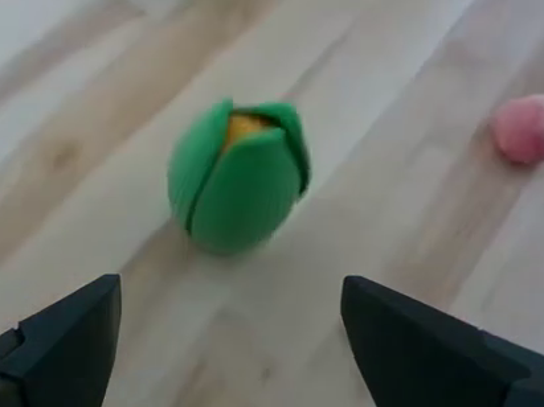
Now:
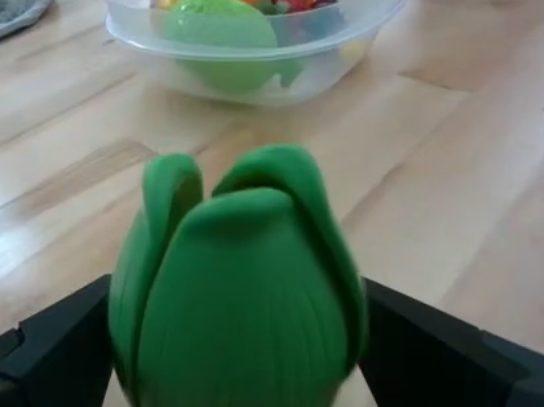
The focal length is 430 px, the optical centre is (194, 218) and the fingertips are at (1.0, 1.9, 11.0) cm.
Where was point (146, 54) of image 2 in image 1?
out of view
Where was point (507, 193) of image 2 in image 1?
[412, 66]
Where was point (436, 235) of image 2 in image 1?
[355, 101]
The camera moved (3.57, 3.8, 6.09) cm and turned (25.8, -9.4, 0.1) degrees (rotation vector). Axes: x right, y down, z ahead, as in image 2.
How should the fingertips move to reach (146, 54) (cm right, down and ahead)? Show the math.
Match in image 1: out of view, so can't triangulate
Depth by eye ≈ 27.1 cm
Right of the camera = (x − centre x) × depth ÷ focal length = (146 − 194) × 27.1 ÷ 430 = -3.0 cm
Down from the camera = (y − centre y) × depth ÷ focal length = (54 − 218) × 27.1 ÷ 430 = -10.3 cm
Offset = (right, down, depth) − fingertips = (-3.0, -10.3, 27.1) − (1.0, 1.9, 11.0) = (-4.0, -12.2, 16.1) cm
Between the fingers? no
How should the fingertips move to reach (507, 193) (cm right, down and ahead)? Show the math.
Match in image 1: (412, 66)
Lens distortion: small
Corrected for the turn = (412, 66) rotated by (-25.8, 9.4, -0.1) degrees = (494, 261)
Parallax in y = 261 − 193 = 68 px
Pixels from centre = 261 − 218 = 43 px
Depth = (focal length × move down − pixels from centre × move ahead) ÷ parallax = (430 × 3.8 − 43 × 6.09) ÷ 68 = (1634 − 261.87) ÷ 68 = 1372.13 ÷ 68 = 20.2 cm
Right of the camera ≈ 14.9 cm
Down from the camera ≈ -1.2 cm
Offset = (right, down, depth) − fingertips = (14.9, -1.2, 20.2) − (1.0, 1.9, 11.0) = (13.9, -3.1, 9.2) cm
Between the fingers? no
